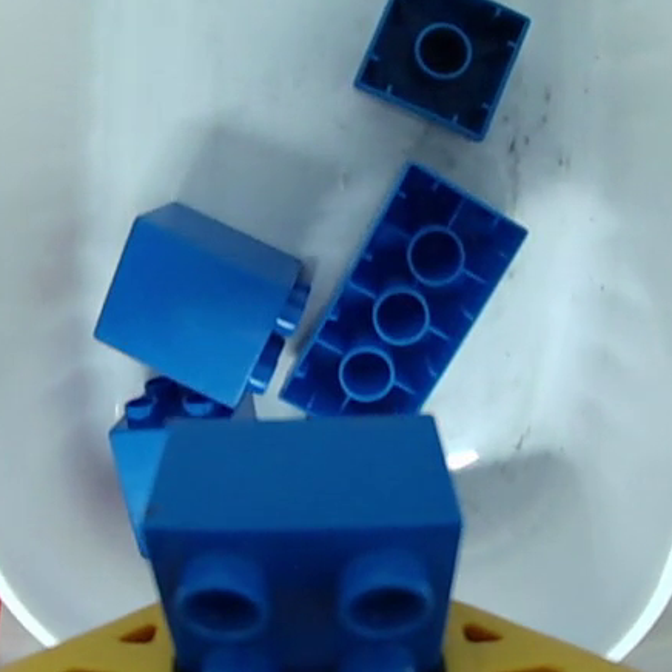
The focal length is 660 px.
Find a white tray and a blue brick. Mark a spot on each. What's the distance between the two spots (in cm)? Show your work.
White tray: pixel (151, 6), depth ≈ 15.6 cm
Blue brick: pixel (433, 258), depth ≈ 14.4 cm
Difference in the image plane ≈ 9.9 cm
Depth difference = 15.6 - 14.4 = 1.2 cm
Total distance = √(difference in the image plane² + depth difference²) = √(9.9² + 1.2²) = 10.0 cm
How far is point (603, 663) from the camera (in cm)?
6.6
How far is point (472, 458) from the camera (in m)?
0.179
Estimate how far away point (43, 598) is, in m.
0.137
